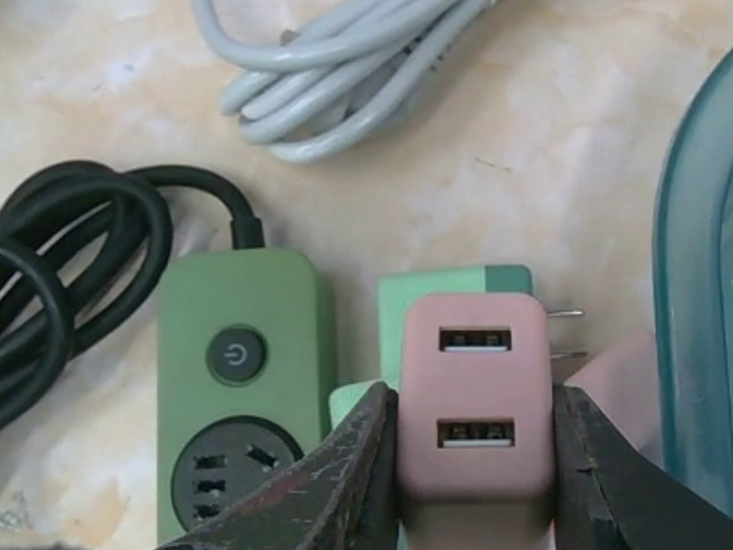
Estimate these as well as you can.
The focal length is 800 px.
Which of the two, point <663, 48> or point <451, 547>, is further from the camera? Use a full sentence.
In this photo, of point <663, 48> and point <451, 547>, the more distant one is point <663, 48>.
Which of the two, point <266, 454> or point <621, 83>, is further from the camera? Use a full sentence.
In this photo, of point <266, 454> and point <621, 83>, the more distant one is point <621, 83>.
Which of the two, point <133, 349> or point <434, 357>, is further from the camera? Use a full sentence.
In this photo, of point <133, 349> and point <434, 357>, the more distant one is point <133, 349>.
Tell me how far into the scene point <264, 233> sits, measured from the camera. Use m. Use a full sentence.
In camera coordinates, point <264, 233> has a depth of 0.258 m.
